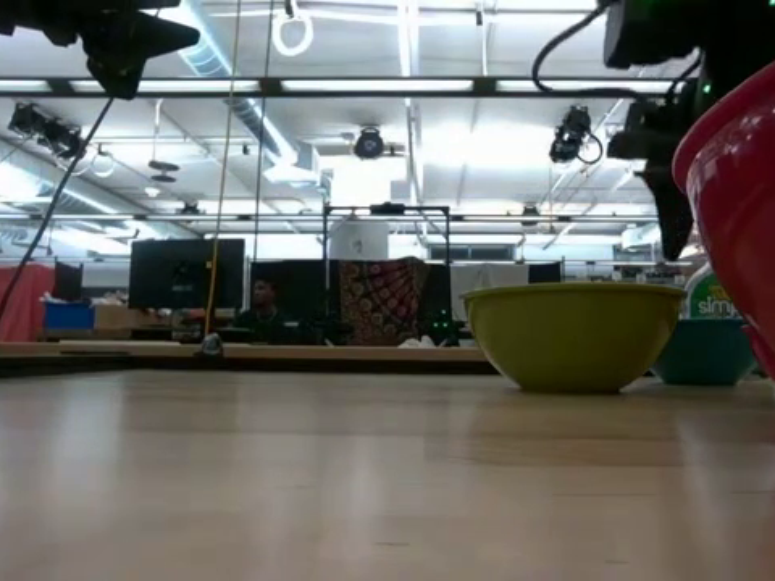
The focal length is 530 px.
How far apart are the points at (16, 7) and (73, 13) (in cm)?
3.4
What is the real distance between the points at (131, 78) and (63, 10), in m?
0.093
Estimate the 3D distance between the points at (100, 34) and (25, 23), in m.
0.049
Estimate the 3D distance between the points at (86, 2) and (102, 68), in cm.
10.2
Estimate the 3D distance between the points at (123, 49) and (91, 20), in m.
0.032
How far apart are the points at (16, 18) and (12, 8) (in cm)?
0.9
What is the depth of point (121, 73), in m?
0.435
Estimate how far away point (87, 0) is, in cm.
35.8
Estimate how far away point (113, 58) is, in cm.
41.7
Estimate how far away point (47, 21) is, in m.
0.383
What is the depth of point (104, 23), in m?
0.421
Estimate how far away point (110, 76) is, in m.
0.443
